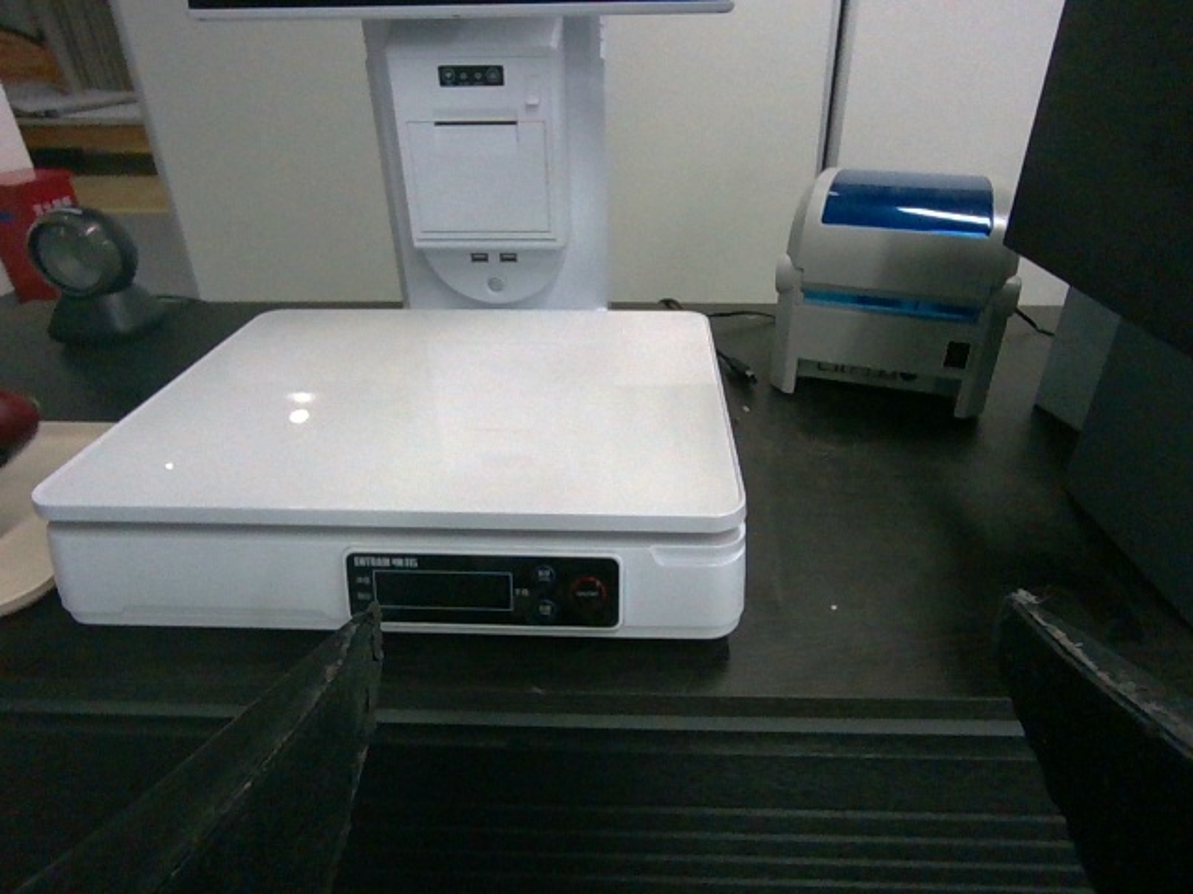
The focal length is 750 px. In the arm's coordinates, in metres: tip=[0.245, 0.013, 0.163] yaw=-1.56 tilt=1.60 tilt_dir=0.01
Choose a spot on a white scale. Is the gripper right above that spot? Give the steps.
White scale: pixel (254, 520)
Going straight down, the gripper lands: below the image
Error right in the image: about -0.182 m
Error up in the image: about 0.221 m
Image right, in the arm's axes = (cos(yaw), sin(yaw)) = (cos(-1.56), sin(-1.56)) = (0.011, -1.000)
Image up, in the arm's axes = (-sin(yaw), cos(yaw)) = (1.000, 0.011)
Move = error right * image right + error up * image up = -0.182 * (0.011, -1.000) + 0.221 * (1.000, 0.011) = (0.219, 0.184) m
Target = tip + move = (0.245, 0.013) + (0.219, 0.184) = (0.464, 0.197) m
Length of the move = sqrt(0.219^2 + 0.184^2) = 0.286 m
Lined up (within 0.02 m)? 0.286 >= 0.02, so no
